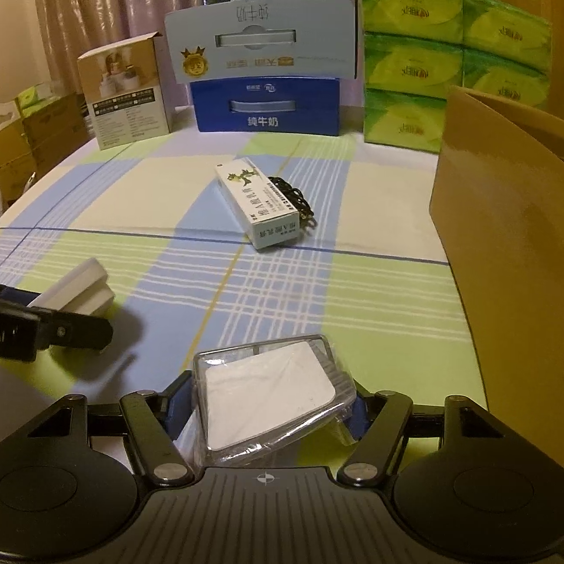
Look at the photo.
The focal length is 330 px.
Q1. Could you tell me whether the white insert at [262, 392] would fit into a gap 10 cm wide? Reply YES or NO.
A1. YES

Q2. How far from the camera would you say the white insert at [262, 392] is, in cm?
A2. 12 cm

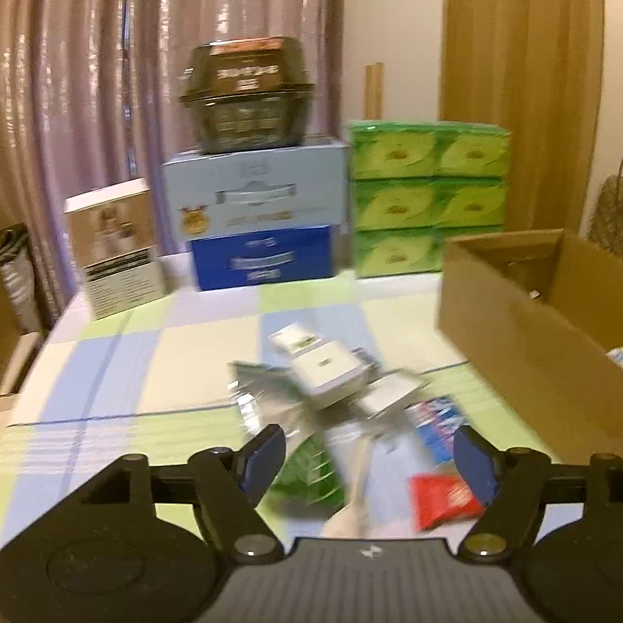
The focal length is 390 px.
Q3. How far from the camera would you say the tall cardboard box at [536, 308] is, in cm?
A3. 33 cm

